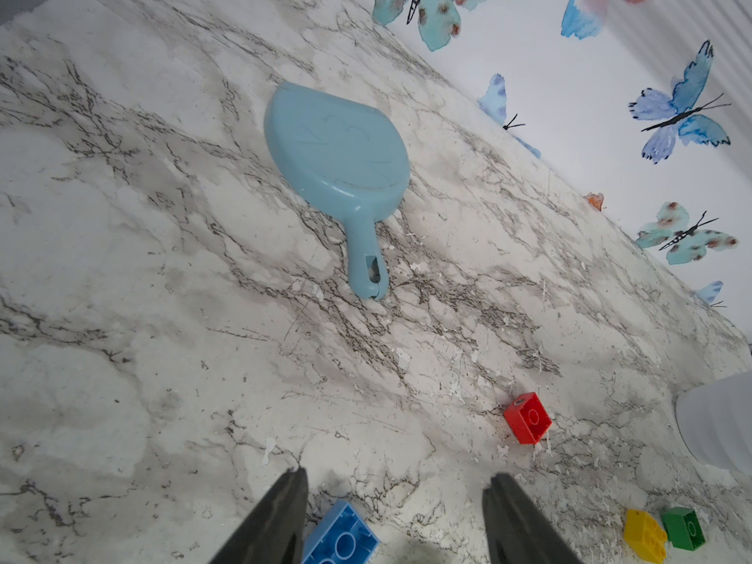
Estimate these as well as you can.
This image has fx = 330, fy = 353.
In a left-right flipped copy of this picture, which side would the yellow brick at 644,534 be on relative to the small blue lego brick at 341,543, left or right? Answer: Left
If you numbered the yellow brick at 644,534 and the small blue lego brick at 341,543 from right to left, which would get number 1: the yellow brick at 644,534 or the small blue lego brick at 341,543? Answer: The yellow brick
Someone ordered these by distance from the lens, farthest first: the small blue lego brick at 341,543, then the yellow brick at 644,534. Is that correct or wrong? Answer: Wrong
